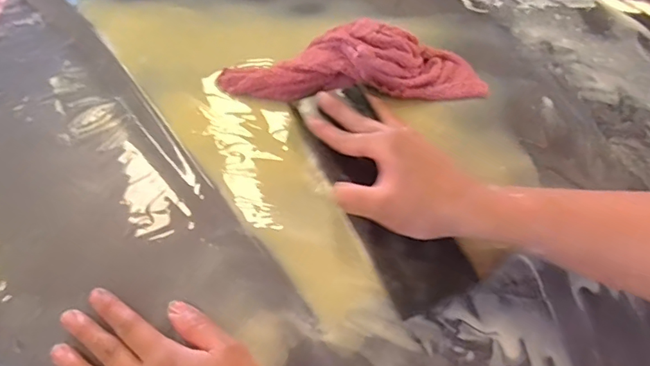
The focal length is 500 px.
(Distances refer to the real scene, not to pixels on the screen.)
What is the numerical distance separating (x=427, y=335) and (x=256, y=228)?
0.555 feet

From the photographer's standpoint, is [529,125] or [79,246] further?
[529,125]

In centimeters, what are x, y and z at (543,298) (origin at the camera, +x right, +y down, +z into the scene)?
(19.2, 10.2, 43.2)

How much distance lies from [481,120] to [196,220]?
1.026 ft

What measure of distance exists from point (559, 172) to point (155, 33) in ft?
1.554

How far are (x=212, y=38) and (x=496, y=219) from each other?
394 millimetres

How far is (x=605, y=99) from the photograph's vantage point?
57.6cm

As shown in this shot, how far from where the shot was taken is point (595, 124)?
21.64 inches

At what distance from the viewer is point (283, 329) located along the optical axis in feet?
1.310

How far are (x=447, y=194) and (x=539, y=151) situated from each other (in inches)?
7.34

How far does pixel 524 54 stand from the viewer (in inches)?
24.07

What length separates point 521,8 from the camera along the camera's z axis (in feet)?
2.203

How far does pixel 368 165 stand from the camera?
0.425 metres

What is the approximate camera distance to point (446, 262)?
40.6 cm

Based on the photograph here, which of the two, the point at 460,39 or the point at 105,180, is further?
the point at 460,39

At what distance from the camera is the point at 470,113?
53.5 centimetres

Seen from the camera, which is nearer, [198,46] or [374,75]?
[374,75]

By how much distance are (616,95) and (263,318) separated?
48.3cm

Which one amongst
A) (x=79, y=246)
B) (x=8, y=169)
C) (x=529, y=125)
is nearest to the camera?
(x=79, y=246)

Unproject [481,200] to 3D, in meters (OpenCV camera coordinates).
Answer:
(0.123, 0.013, 0.387)

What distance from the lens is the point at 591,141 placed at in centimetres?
53.6

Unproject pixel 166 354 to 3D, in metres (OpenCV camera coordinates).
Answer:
(-0.117, 0.127, 0.369)

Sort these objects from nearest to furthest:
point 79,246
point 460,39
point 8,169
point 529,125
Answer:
point 79,246, point 8,169, point 529,125, point 460,39
